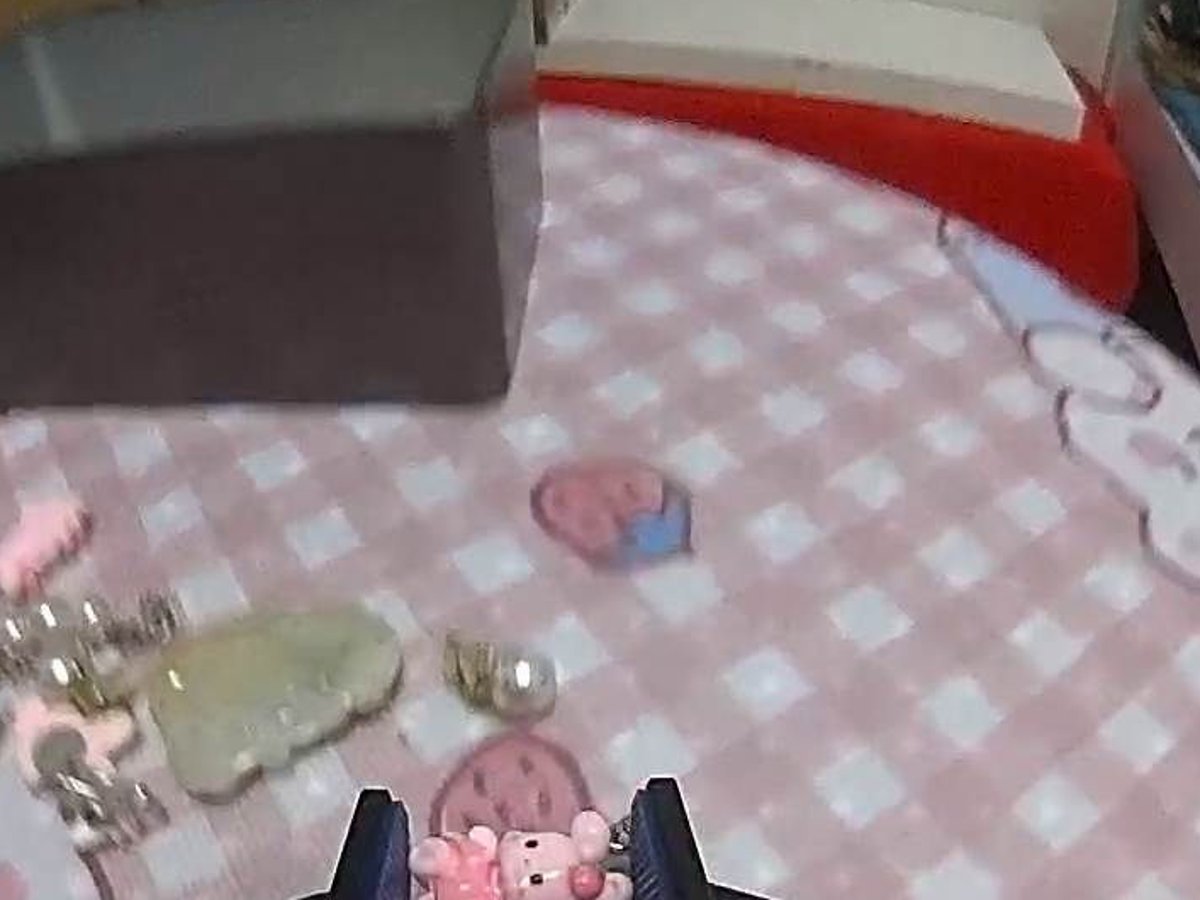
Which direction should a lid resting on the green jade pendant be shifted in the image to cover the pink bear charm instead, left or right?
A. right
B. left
A. right
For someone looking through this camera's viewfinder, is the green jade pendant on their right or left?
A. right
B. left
B. left
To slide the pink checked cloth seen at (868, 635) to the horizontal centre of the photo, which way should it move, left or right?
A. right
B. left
B. left
